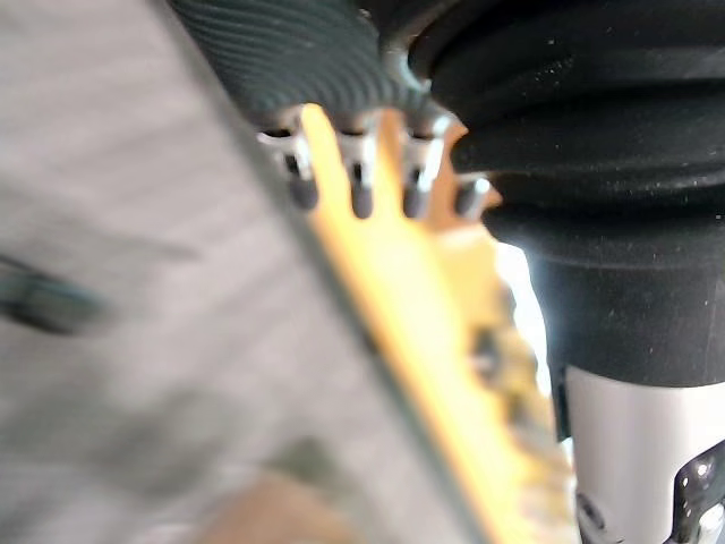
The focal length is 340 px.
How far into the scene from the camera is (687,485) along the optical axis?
0.222ft

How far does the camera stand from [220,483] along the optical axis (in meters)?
0.554

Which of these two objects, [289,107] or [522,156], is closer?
[522,156]

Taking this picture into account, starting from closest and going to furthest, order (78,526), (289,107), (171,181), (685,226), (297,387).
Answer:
(685,226) < (289,107) < (78,526) < (171,181) < (297,387)

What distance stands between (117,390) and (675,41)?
0.599 m

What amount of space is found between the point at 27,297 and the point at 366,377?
1.988 ft

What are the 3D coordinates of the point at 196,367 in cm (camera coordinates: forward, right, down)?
(54.1, -27.7, 13.5)

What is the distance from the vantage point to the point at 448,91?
6.9 cm

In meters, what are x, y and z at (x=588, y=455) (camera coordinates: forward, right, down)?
(0.082, 0.051, 0.041)

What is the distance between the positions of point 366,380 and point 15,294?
0.619 m

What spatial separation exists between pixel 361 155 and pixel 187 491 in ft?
1.941

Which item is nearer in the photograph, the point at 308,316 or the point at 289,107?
the point at 289,107

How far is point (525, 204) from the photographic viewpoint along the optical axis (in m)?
0.071

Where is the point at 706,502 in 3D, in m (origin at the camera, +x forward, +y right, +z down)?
(0.069, 0.068, 0.045)

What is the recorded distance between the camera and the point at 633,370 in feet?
0.212

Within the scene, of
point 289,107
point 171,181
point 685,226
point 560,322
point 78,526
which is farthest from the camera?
point 171,181

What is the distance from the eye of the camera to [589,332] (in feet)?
0.230

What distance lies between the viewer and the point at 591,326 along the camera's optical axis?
69 millimetres

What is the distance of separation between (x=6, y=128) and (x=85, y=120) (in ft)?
0.283

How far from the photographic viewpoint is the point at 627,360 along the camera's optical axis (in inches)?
2.58

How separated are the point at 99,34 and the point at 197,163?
0.206 meters

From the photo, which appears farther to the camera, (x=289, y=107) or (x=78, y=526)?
(x=78, y=526)

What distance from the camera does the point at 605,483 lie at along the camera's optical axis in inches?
3.15
